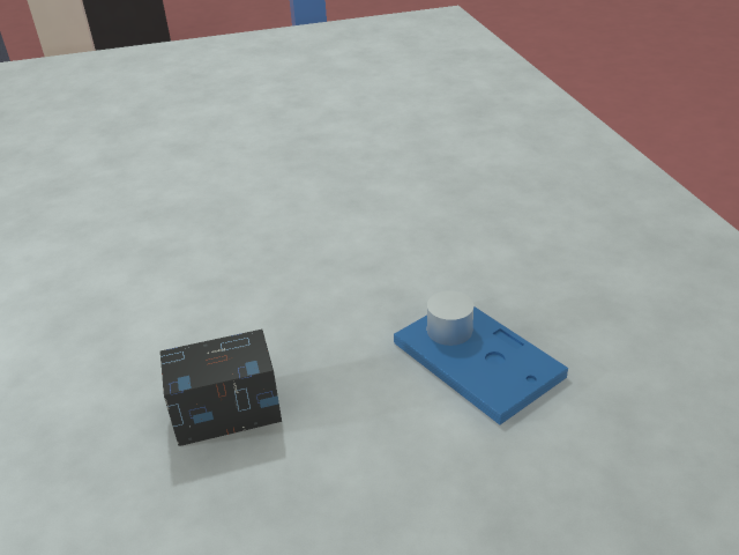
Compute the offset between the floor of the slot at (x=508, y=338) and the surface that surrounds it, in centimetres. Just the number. 0.3
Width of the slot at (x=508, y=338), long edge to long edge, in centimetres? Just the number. 1.1
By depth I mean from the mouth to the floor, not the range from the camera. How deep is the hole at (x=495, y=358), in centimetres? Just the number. 0.4
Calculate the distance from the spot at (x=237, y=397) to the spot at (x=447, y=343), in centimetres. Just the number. 20.6
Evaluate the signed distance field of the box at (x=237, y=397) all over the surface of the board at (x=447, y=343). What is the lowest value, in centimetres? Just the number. 12.5
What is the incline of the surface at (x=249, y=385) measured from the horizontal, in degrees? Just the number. 90
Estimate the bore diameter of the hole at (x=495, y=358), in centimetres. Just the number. 1.8
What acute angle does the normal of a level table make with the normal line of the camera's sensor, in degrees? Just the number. 54
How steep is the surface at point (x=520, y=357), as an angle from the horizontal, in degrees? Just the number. 0
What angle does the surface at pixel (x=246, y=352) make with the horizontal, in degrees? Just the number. 0
